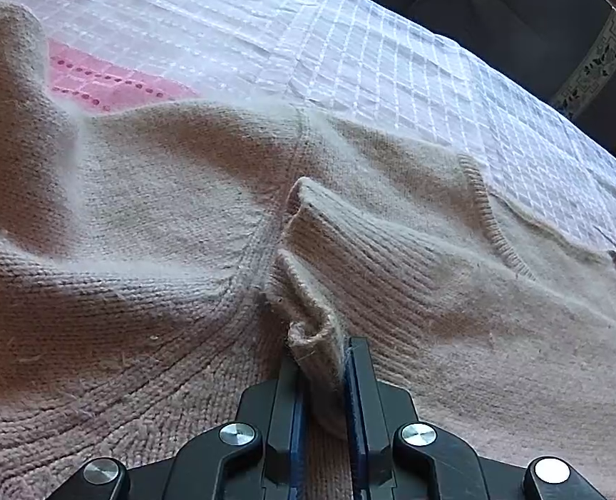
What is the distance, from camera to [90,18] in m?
0.215

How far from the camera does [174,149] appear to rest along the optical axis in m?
0.162

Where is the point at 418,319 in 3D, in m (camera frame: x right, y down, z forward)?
(0.041, 0.026, 0.156)

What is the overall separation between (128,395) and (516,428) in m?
0.142

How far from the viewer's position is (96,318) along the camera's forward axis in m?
0.104

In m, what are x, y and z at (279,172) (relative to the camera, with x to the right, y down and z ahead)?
(-0.011, -0.031, 0.174)

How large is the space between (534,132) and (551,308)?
278 millimetres

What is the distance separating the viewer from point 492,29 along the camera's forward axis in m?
0.967

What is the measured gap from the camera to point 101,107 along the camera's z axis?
0.178 meters

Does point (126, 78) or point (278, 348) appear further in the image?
point (126, 78)

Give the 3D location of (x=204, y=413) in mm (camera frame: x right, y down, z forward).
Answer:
(-28, 45, 111)

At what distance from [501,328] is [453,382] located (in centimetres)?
4.2

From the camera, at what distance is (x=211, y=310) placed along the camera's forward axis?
0.126 metres

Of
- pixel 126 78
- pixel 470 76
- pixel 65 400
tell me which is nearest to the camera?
pixel 65 400

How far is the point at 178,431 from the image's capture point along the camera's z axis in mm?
105

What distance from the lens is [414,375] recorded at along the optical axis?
0.145 m

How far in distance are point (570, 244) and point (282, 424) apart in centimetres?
27.0

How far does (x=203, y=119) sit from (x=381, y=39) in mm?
254

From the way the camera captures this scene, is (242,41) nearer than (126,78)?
No

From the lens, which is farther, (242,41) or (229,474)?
(242,41)

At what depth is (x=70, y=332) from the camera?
0.100 m

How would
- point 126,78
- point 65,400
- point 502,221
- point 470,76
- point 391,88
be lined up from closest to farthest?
point 65,400 → point 126,78 → point 502,221 → point 391,88 → point 470,76

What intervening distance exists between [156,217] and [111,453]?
7.8 cm
